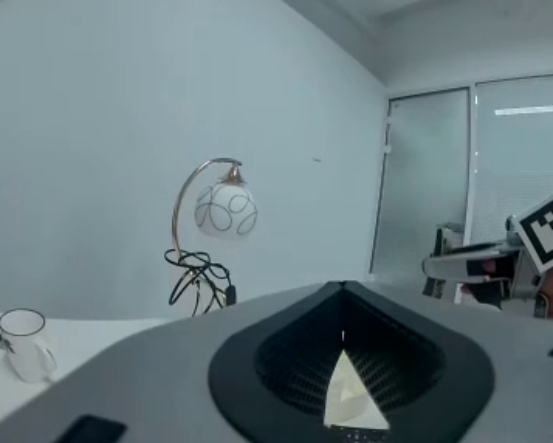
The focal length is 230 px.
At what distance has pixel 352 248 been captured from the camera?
2.148 m

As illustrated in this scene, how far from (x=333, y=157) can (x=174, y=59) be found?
1.331 metres

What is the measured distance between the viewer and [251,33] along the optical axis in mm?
1235

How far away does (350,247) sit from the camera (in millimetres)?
2127

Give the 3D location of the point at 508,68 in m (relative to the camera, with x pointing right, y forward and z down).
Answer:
(1.919, 1.061, -1.239)

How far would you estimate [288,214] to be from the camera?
66.05 inches

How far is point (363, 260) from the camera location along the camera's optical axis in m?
2.272

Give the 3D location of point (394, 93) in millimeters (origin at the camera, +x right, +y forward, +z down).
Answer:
(1223, 2032, -1362)

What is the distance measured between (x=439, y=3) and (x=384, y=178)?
2.168m

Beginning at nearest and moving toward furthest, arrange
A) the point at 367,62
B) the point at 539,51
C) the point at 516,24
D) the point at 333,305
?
the point at 333,305
the point at 539,51
the point at 516,24
the point at 367,62

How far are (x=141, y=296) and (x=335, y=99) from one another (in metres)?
1.899

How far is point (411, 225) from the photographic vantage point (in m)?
1.968

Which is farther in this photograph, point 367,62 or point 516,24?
point 367,62

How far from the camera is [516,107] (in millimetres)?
1087

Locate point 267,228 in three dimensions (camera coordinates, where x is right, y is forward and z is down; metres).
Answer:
(-0.062, 1.595, 0.047)

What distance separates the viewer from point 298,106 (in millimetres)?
1546

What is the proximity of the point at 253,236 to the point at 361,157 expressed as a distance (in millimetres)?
1257

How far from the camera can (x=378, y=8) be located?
1.836 meters

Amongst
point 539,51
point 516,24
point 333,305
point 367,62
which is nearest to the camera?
point 333,305

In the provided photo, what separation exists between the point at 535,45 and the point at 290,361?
2652 mm

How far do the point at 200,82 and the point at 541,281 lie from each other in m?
1.490

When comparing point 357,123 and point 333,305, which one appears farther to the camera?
point 357,123
